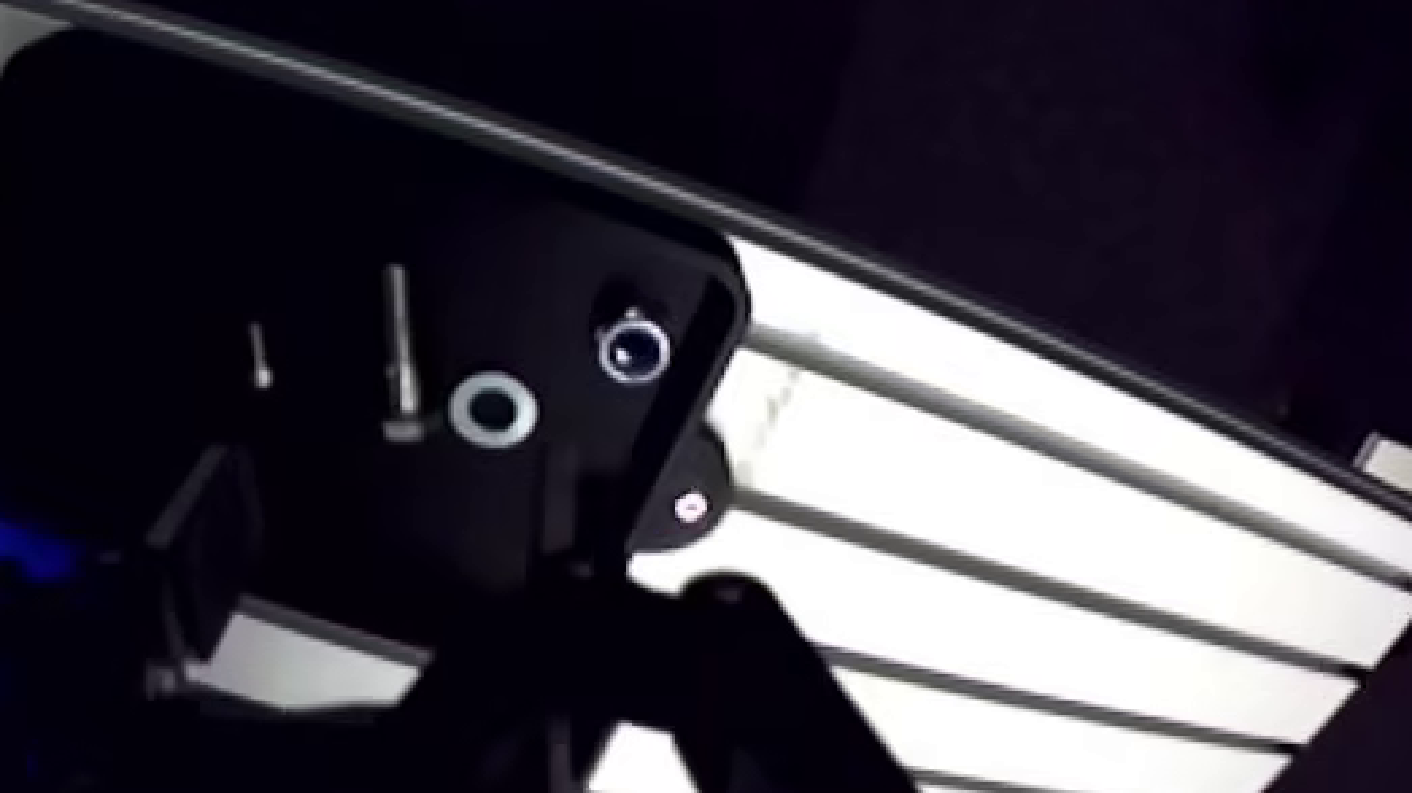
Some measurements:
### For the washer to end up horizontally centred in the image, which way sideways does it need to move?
Right

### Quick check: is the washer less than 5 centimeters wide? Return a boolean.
True

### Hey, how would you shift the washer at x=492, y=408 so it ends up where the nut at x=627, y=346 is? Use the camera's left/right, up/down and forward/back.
3.6 centimeters right, 1.6 centimeters up and 1.7 centimeters back

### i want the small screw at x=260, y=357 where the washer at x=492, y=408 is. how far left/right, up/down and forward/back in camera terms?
6.2 centimeters right, 1.4 centimeters down and 1.1 centimeters forward

